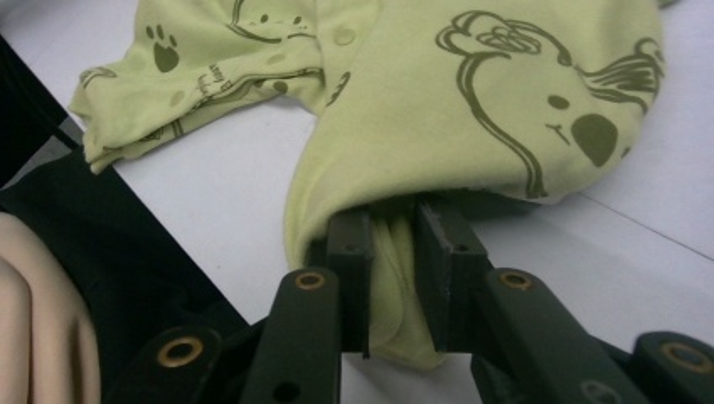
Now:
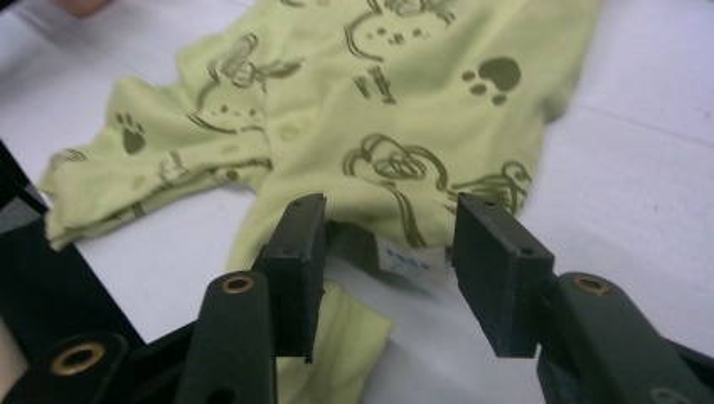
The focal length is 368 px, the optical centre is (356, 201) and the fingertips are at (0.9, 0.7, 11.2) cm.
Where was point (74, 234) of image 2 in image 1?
[113, 155]
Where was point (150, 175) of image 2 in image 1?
[189, 90]
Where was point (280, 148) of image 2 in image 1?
[334, 56]
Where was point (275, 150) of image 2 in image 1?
[328, 58]
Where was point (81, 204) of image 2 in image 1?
[118, 122]
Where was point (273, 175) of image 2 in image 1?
[328, 91]
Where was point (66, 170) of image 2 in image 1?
[99, 87]
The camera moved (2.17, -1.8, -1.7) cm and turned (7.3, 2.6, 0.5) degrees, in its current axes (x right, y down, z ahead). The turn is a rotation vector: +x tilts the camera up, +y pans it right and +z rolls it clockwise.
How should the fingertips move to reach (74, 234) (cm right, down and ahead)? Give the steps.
Same point in image 1: (113, 155)
Lens distortion: small
Corrected for the turn = (113, 155) rotated by (-7.3, -2.6, -0.5) degrees = (90, 204)
Shift in y = 204 − 234 = -30 px
Pixels from centre = 204 − 201 = 3 px
Depth = (focal length × move down − pixels from centre × move ahead) / shift = (368 × (-1.8) − 3 × (-1.7)) / (-30) = (-662.4 − (-5.1)) / (-30) = -657.3 / (-30) = 21.9 cm
Right of the camera ≈ -17.0 cm
Down from the camera ≈ 2.0 cm
From the fingertips = (right, down, depth) − fingertips = (-17.0, 2.0, 21.9) − (0.9, 0.7, 11.2) = (-17.9, 1.3, 10.7) cm
If I closed now, would that point be between the fingertips? no
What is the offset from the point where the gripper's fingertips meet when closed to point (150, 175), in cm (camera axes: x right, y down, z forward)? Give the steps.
Same point in image 1: (189, 90)
Lens distortion: small
Corrected for the turn = (189, 90) rotated by (-7.3, -2.6, -0.5) degrees = (173, 139)
Shift in y = 139 − 175 = -36 px
Pixels from centre = 139 − 201 = -62 px
Depth = (focal length × move down − pixels from centre × move ahead) / shift = (368 × (-1.8) − (-62) × (-1.7)) / (-36) = (-662.4 − 105.4) / (-36) = -767.8 / (-36) = 21.3 cm
Right of the camera = (x − centre x) × depth / focal length = (150 − 356) × 21.3 / 368 = -11.9 cm
Down from the camera = (y − centre y) × depth / focal length = (175 − 201) × 21.3 / 368 = -1.5 cm
From the fingertips = (right, down, depth) − fingertips = (-11.9, -1.5, 21.3) − (0.9, 0.7, 11.2) = (-12.8, -2.2, 10.1) cm
If I closed now, would that point be between the fingertips? no
